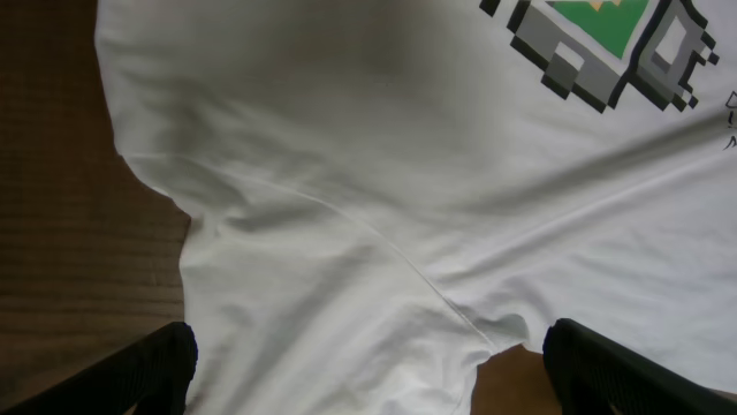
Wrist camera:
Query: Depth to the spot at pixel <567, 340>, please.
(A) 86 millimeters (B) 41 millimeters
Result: A
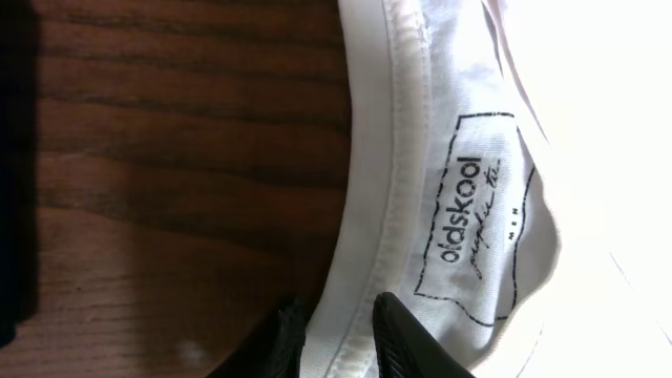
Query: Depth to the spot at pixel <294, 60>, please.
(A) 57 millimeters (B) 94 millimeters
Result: B
